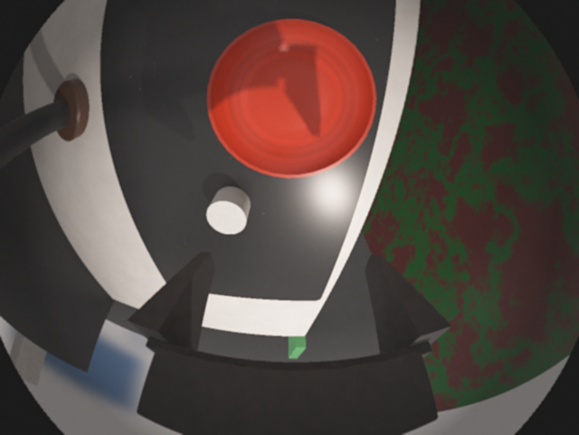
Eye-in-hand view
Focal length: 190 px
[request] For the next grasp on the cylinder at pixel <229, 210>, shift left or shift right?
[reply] left
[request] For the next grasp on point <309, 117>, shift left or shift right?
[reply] right
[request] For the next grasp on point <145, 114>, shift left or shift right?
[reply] left
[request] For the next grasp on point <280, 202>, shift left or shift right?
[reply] left
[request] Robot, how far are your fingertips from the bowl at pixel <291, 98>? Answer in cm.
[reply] roughly 13.8cm
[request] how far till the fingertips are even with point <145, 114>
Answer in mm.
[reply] roughly 93mm
